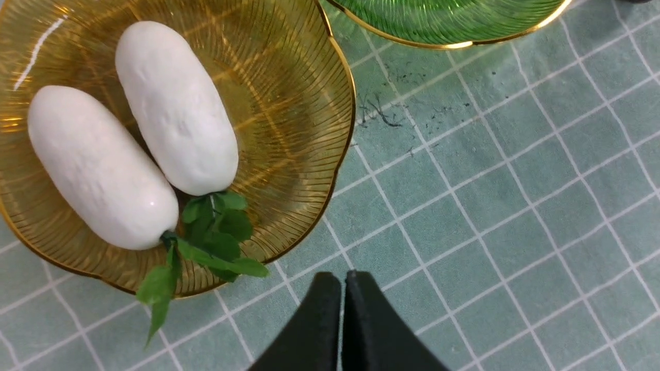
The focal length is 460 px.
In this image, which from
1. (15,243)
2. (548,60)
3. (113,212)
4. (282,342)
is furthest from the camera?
(548,60)

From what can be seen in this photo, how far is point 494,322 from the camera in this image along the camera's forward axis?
0.348 m

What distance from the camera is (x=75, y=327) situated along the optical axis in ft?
1.084

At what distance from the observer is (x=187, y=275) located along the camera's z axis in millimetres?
310

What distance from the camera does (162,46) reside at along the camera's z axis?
301 mm

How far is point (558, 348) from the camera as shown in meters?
0.350

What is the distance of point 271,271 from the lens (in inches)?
13.44

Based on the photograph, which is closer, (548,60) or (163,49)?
(163,49)

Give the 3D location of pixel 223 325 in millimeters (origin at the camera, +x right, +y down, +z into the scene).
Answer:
(-78, 97, 337)

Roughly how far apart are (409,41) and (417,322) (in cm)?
20.2

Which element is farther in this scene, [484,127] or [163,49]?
[484,127]

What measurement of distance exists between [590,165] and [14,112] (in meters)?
0.417

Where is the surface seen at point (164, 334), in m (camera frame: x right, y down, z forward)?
(-0.120, 0.102, 0.334)

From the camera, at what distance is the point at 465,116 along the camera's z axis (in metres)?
0.357

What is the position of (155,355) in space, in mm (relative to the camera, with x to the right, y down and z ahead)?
(-126, 117, 332)

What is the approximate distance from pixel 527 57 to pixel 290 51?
18.3 centimetres

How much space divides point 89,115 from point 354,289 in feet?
0.863

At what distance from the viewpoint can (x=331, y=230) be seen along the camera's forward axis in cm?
34.6

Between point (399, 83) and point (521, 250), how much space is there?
15.7 centimetres

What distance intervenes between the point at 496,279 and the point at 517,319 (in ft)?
0.110

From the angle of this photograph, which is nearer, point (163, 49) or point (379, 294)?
point (379, 294)

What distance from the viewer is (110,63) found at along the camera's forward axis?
1.127 feet

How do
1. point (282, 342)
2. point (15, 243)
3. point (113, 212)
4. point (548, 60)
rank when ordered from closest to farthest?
point (282, 342) < point (113, 212) < point (15, 243) < point (548, 60)
